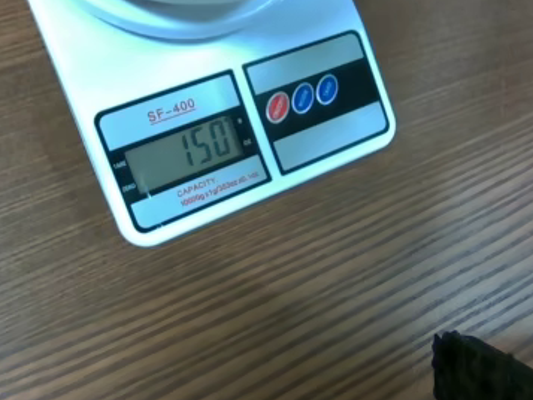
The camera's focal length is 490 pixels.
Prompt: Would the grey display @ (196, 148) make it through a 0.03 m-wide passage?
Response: yes

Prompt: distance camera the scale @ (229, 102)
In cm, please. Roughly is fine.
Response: The depth is 22 cm.

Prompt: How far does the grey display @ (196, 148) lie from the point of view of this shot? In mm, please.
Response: About 219 mm from the camera.

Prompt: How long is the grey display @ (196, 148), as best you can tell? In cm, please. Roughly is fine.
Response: About 5 cm, I think.

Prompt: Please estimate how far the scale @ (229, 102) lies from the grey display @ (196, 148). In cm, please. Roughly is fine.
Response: Estimated: 3 cm.

